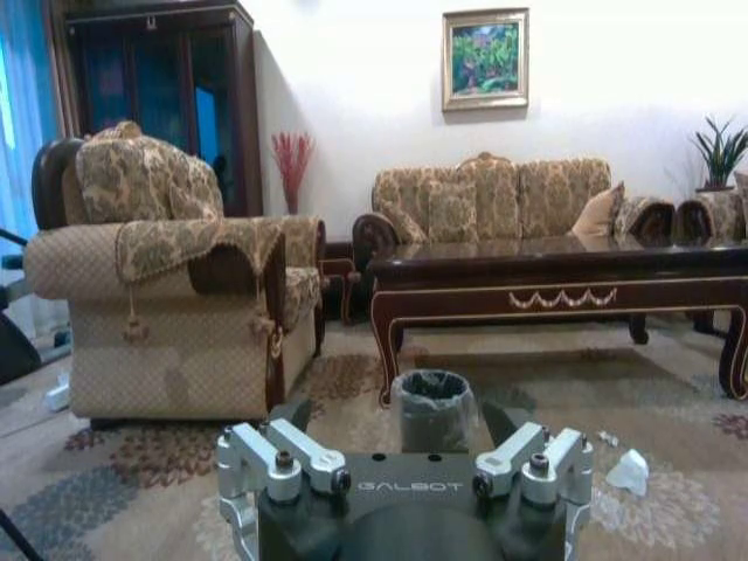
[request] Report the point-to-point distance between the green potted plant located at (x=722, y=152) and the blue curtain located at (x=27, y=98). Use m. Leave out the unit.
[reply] 5.796
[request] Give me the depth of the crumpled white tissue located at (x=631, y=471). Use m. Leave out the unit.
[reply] 1.132
